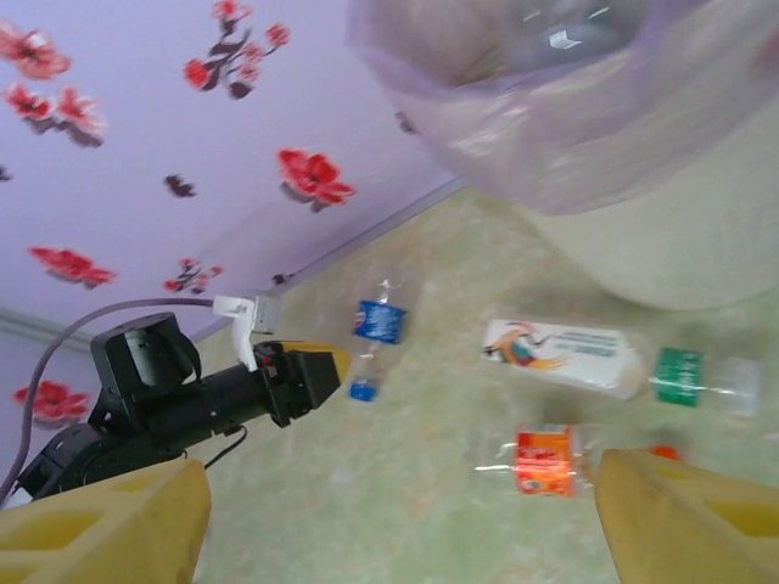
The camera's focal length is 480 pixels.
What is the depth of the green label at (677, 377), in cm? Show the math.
Real size ≈ 3.9 cm
Opposite edges: (674, 403), (681, 349)
Apparent size = √((681 - 674)² + (403 - 349)²) = 54 px
Depth = focal length · real size / apparent size = 480 · 3.9 / 54 = 34.7 cm
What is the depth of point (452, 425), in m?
0.487
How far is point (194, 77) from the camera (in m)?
0.494
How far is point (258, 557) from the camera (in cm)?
58.1
